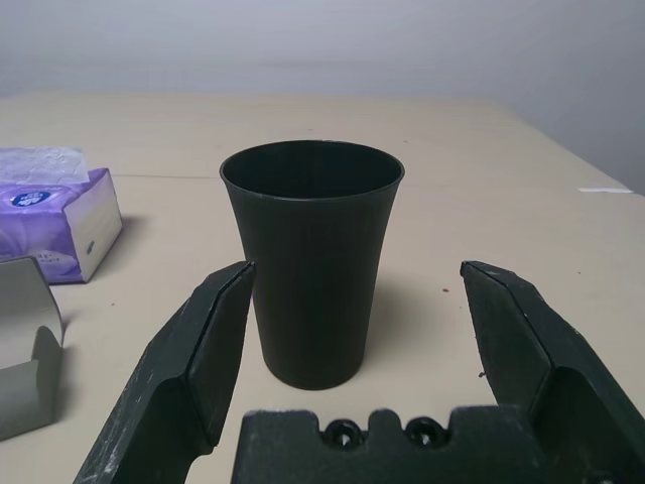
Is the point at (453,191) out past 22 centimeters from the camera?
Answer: Yes
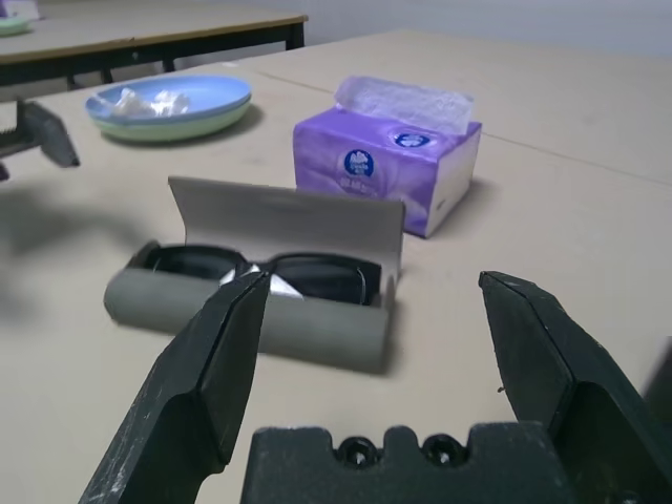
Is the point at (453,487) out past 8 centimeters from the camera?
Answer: No
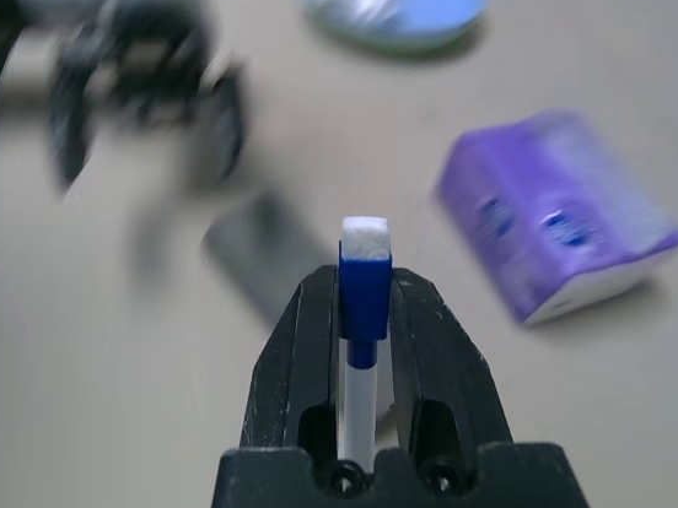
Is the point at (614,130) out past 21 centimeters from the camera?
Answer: Yes
